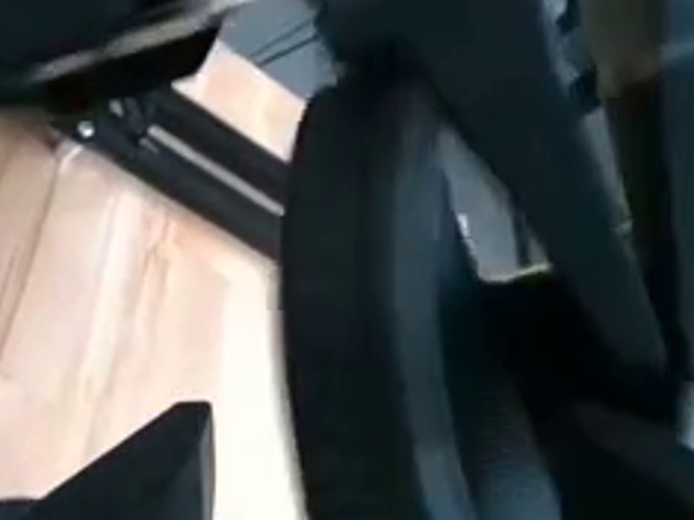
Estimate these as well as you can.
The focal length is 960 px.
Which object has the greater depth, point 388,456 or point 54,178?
point 54,178

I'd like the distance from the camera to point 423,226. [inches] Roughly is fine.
around 5 inches

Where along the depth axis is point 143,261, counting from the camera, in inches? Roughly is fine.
around 21 inches

